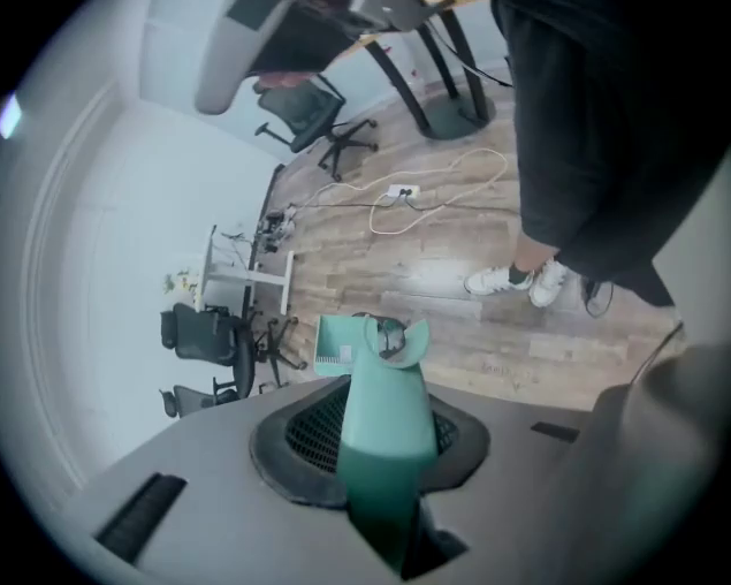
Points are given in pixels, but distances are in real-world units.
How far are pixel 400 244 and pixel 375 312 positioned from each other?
0.402m

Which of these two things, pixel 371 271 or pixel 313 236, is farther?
pixel 313 236

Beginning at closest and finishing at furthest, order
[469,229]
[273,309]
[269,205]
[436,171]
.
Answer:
1. [469,229]
2. [436,171]
3. [273,309]
4. [269,205]

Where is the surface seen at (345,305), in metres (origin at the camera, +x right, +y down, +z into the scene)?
(-0.126, 0.085, 1.108)

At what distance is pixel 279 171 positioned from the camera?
7.724 ft

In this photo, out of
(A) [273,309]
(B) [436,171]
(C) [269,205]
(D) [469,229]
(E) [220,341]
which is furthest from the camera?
(C) [269,205]

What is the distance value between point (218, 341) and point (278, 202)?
191.8 cm

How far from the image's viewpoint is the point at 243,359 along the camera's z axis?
1.003 metres

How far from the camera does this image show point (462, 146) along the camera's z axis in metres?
0.761

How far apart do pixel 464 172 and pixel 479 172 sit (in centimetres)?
8.0

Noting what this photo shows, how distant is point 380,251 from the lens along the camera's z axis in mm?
1001

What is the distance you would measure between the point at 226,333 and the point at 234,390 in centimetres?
60.5

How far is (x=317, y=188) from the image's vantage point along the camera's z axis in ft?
5.059

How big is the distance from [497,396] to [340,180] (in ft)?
5.825

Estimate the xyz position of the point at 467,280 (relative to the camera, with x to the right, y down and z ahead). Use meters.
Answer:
(0.432, -0.051, 0.672)

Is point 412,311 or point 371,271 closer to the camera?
point 412,311

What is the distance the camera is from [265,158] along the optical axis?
2.138 meters

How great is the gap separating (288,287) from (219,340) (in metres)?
0.767

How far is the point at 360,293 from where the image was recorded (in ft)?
3.435

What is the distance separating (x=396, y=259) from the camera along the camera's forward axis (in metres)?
0.930

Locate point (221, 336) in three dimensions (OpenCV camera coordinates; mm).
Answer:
(-1216, 375, 1204)

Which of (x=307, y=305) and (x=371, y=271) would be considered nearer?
(x=371, y=271)

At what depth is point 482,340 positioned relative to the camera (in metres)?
0.638
